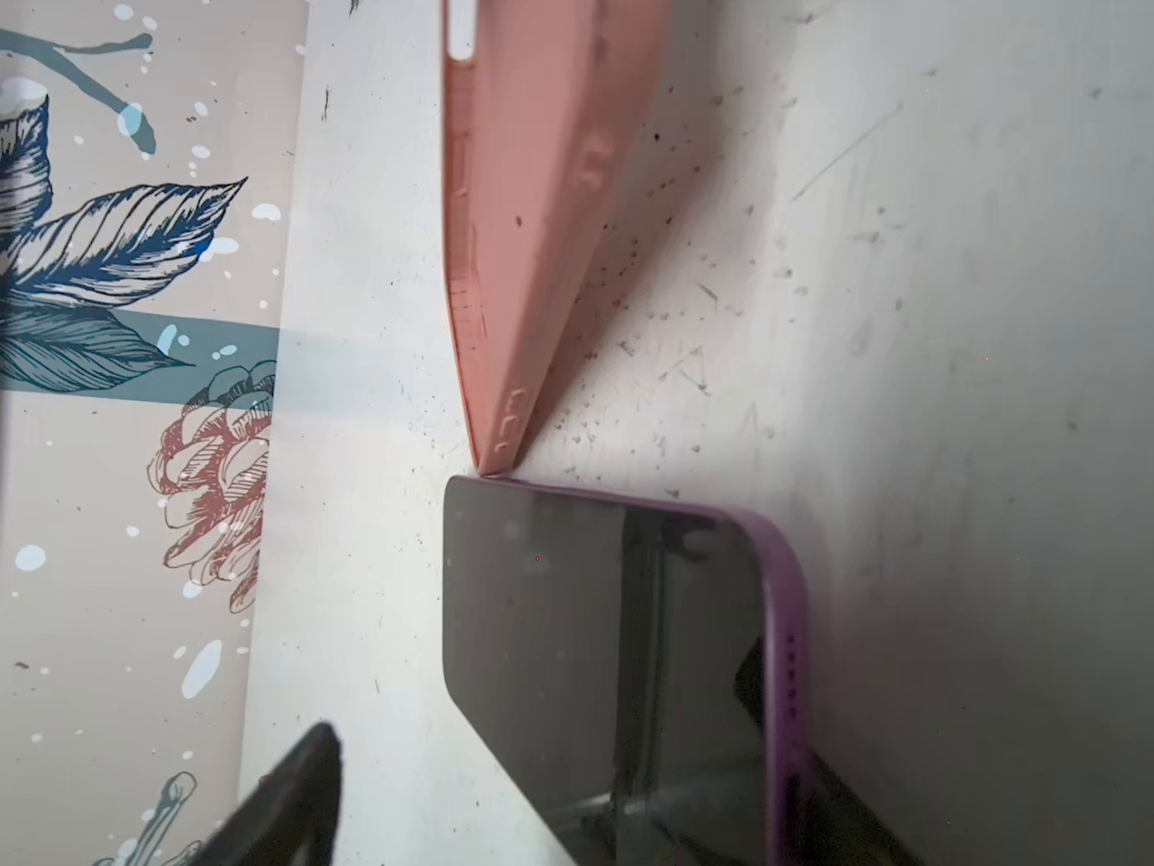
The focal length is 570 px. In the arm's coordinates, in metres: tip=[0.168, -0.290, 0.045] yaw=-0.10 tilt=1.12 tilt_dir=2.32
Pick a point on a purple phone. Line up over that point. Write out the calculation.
Purple phone: pixel (594, 708)
Spot straight below the gripper: (646, 725)
Gap right in the image ≈ -0.017 m
Gap up in the image ≈ -0.001 m
Image right, in the arm's axes = (cos(yaw), sin(yaw)) = (cos(-0.10), sin(-0.10)) = (0.995, -0.100)
Image up, in the arm's axes = (-sin(yaw), cos(yaw)) = (0.100, 0.995)
Move = gap right * image right + gap up * image up = -0.017 * (0.995, -0.100) + (-0.001) * (0.100, 0.995) = (-0.017, 0.001) m
New position = tip + move = (0.168, -0.290) + (-0.017, 0.001) = (0.151, -0.289) m
Length of the move = sqrt((-0.017)^2 + 0.001^2) = 0.017 m
Lined up already (within 0.02 m)? 0.017 < 0.02, so yes
